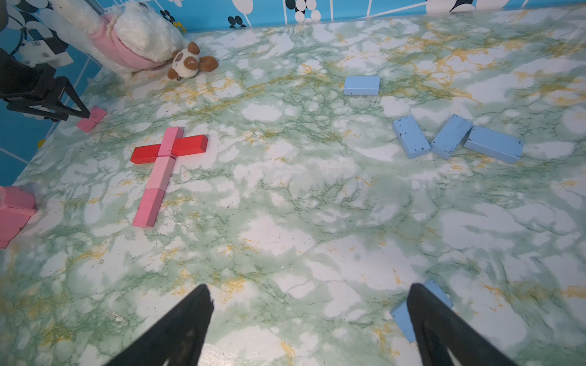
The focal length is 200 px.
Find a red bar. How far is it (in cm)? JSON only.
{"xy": [190, 145], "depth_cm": 37.8}
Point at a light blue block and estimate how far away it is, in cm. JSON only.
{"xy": [412, 138], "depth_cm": 30.1}
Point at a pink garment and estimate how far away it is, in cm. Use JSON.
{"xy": [110, 47], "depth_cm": 43.4}
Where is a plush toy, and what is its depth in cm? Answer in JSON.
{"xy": [188, 64], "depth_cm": 44.9}
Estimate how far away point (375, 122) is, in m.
0.34
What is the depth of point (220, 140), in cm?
38.5
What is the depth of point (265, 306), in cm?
25.9
